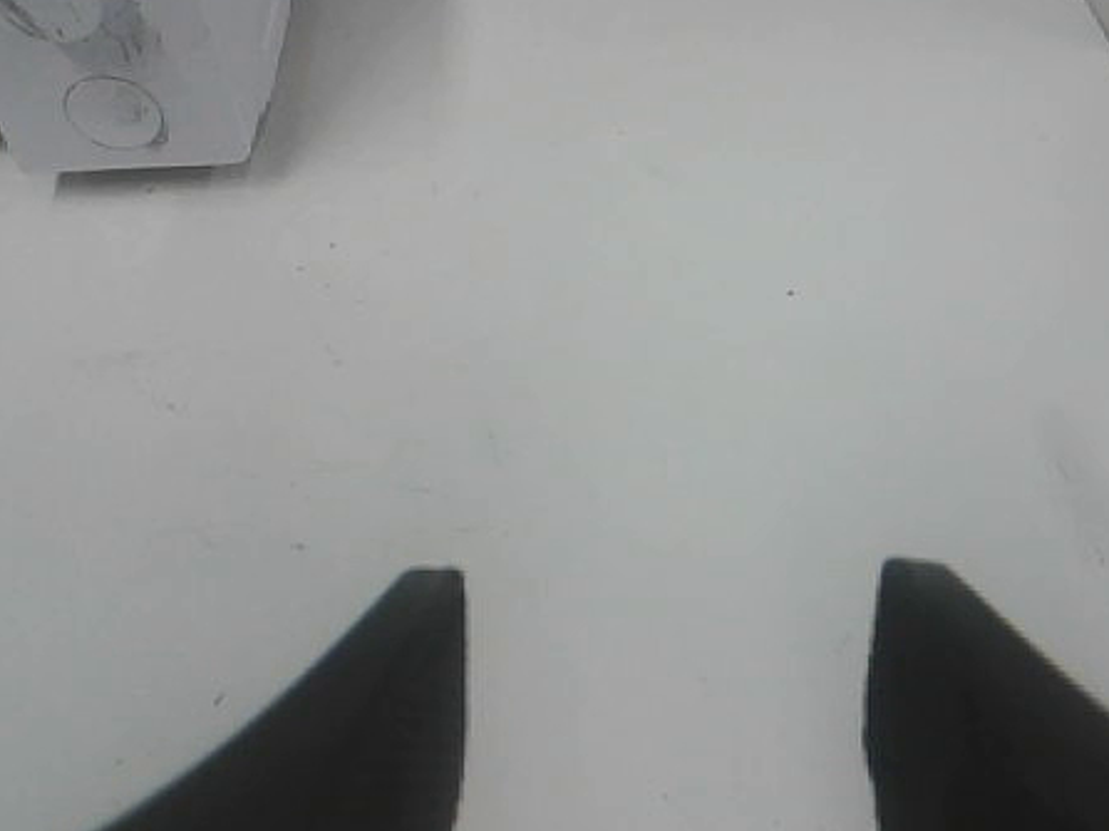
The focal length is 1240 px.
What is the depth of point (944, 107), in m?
0.570
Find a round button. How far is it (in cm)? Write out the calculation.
Position in the image: (112, 112)
Edges: (65, 112), (162, 112)
Apparent size = 162 − 65 = 97 px
Actual size ≈ 3.6 cm
Depth = focal length × actual size / apparent size = 1240 × 3.6 / 97 = 46.0 cm
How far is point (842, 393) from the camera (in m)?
0.455
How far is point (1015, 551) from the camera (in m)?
0.411
